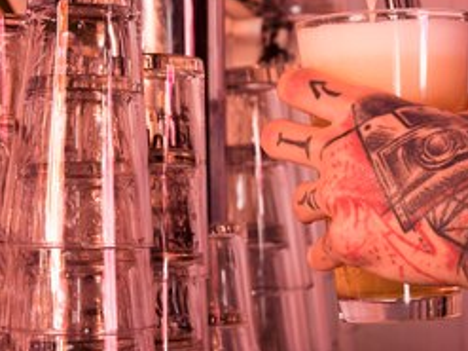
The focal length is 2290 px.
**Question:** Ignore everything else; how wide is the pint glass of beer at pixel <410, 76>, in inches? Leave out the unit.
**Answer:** 3.3

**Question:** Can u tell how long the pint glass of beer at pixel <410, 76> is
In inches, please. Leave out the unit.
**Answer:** 6.2

